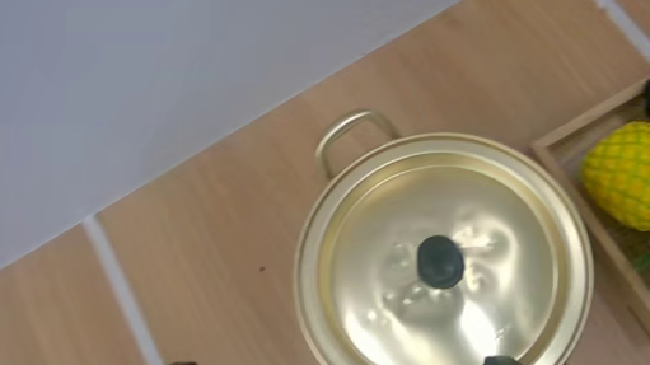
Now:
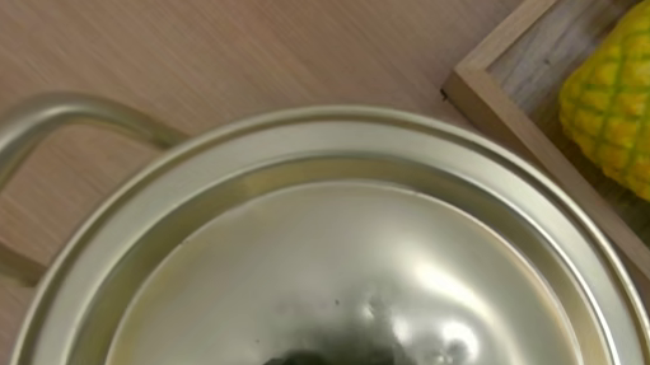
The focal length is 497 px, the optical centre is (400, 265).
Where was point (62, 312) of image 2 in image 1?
[335, 192]
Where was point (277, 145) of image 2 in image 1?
[438, 147]
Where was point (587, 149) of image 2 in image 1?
[590, 190]
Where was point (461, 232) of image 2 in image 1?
[509, 200]
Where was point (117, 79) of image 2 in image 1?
[364, 126]
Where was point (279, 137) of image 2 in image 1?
[439, 144]
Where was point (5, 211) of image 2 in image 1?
[294, 175]
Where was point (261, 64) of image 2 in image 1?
[434, 131]
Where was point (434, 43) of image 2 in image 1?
[525, 136]
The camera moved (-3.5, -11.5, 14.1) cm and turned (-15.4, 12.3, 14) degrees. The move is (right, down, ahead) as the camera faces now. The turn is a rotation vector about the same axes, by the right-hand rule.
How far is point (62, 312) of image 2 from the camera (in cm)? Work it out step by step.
Match in image 1: (335, 192)
Lens distortion: small
With the camera's turn undone = (335, 192) rotated by (15.4, -12.3, -14) degrees = (176, 74)
Disparity in y = 74 - 312 = -238 px
Pixels from centre = 74 - 265 = -191 px
Depth = (focal length * move down - pixels from centre * move ahead) / disparity = (497 * (-11.5) - (-191) * 14.1) / (-238) = (-5715.5 - (-2693.1)) / (-238) = -3022.4 / (-238) = 12.7 cm
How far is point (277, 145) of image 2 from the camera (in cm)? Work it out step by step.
Match in image 1: (438, 147)
Lens distortion: small
With the camera's turn undone = (438, 147) rotated by (15.4, -12.3, -14) degrees = (278, -2)
Disparity in y = -2 - 145 = -147 px
Pixels from centre = -2 - 265 = -267 px
Depth = (focal length * move down - pixels from centre * move ahead) / disparity = (497 * (-11.5) - (-267) * 14.1) / (-147) = (-5715.5 - (-3764.7)) / (-147) = -1950.8 / (-147) = 13.3 cm
